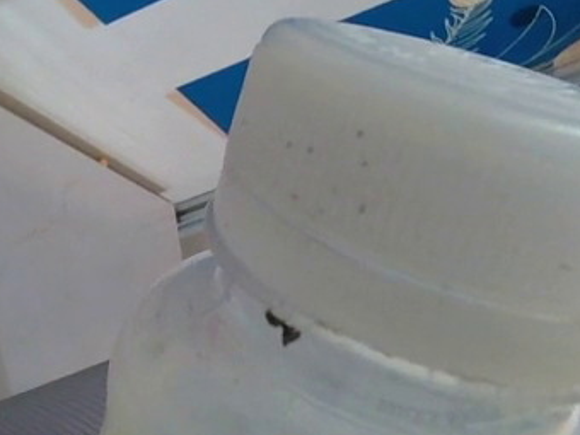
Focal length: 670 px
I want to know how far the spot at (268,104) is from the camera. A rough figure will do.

0.07 m.

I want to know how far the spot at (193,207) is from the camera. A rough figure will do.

0.94 m.

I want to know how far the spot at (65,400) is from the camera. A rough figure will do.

0.33 m.

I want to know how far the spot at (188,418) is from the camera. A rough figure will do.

0.06 m.

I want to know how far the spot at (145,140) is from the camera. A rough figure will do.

0.78 m.

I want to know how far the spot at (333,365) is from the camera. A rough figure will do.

0.06 m.

